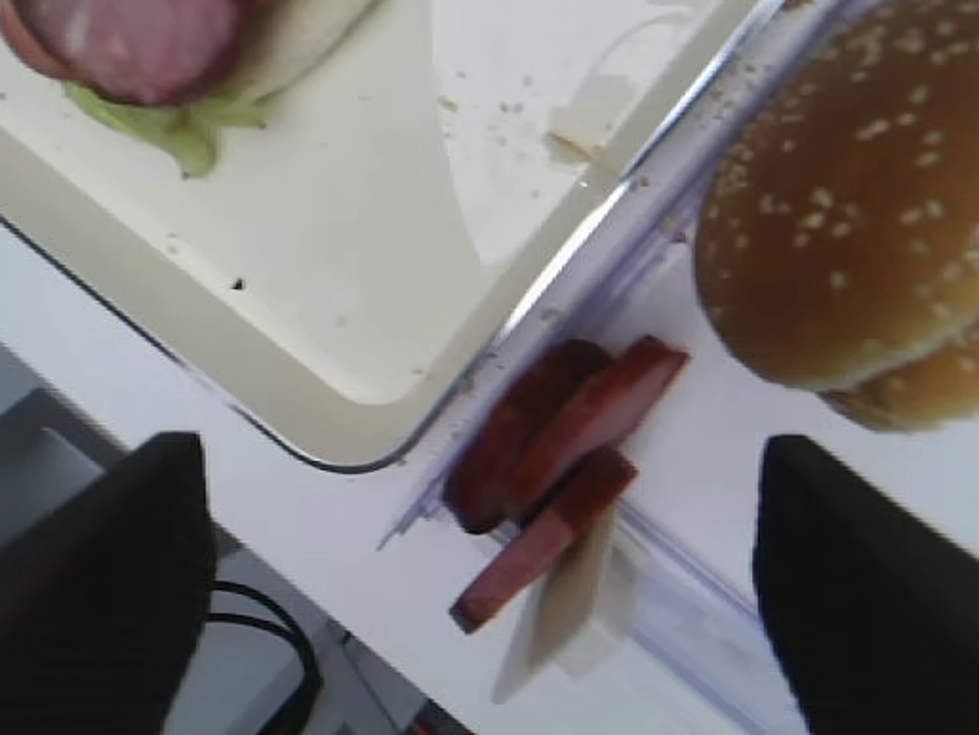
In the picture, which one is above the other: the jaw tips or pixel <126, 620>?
In the picture, the jaw tips are above pixel <126, 620>.
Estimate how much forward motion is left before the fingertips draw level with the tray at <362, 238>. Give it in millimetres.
160 mm ahead.
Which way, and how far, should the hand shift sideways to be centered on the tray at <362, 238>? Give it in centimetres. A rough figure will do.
4 cm left to line up with the tray at <362, 238>.
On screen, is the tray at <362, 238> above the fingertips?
Yes.
